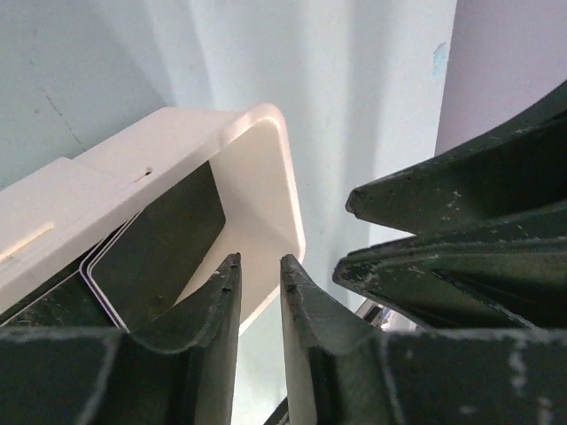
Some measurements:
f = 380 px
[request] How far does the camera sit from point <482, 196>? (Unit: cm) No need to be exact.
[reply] 16 centimeters.
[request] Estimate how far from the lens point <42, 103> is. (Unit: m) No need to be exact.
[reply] 0.14 meters.
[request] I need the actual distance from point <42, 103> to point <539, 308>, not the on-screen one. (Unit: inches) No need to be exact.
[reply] 7 inches.
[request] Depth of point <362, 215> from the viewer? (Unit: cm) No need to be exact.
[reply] 18 centimeters.
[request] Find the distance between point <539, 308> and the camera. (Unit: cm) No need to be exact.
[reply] 13 centimeters.
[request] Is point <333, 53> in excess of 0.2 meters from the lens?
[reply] Yes.
